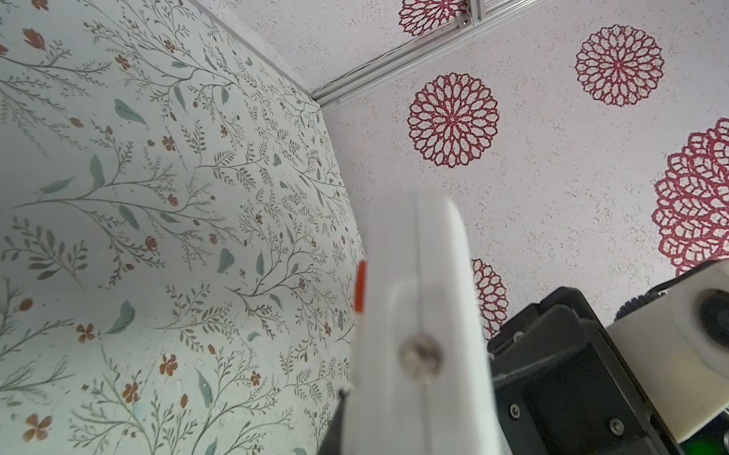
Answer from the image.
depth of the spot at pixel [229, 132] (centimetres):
53.6
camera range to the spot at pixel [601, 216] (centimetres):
76.0
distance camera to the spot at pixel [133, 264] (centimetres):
34.6
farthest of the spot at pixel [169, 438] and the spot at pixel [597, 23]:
spot at pixel [597, 23]
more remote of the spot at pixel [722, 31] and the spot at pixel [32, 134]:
spot at pixel [722, 31]
